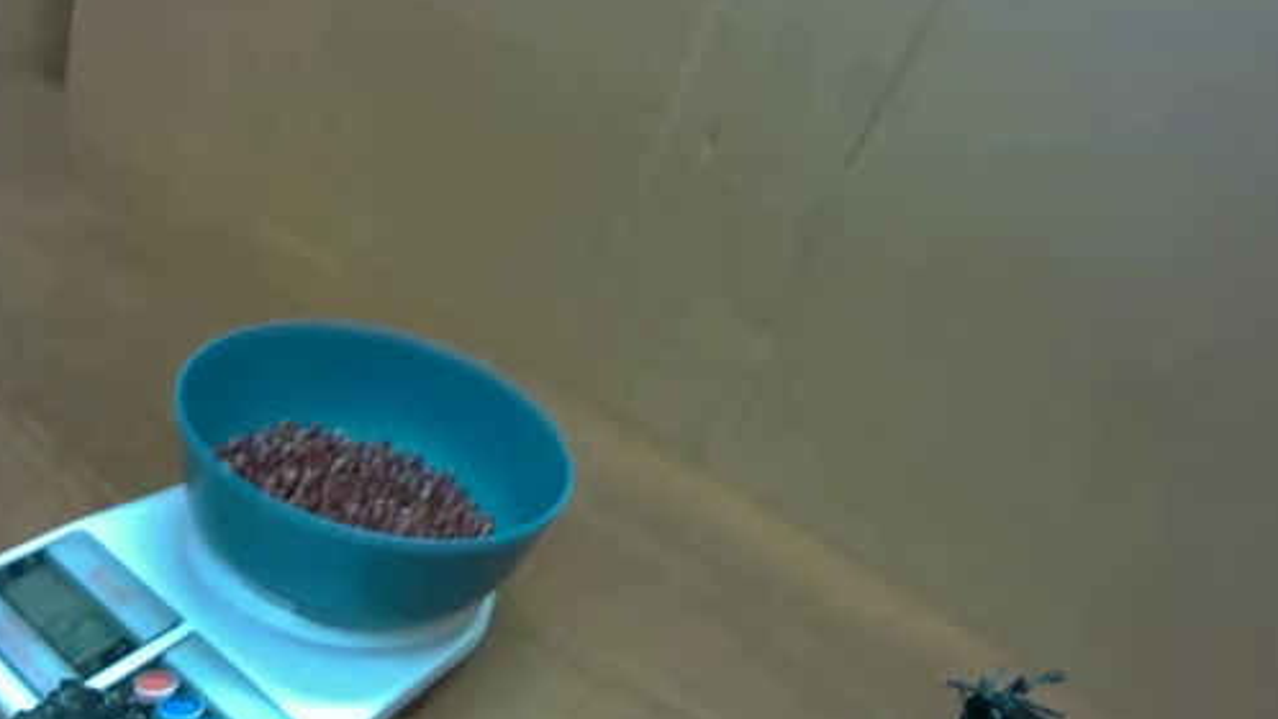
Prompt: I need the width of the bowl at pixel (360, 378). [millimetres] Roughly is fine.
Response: Approx. 157 millimetres.

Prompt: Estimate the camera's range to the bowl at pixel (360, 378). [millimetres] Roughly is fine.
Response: Approx. 423 millimetres.

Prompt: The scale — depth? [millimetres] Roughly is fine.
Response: Approx. 325 millimetres.

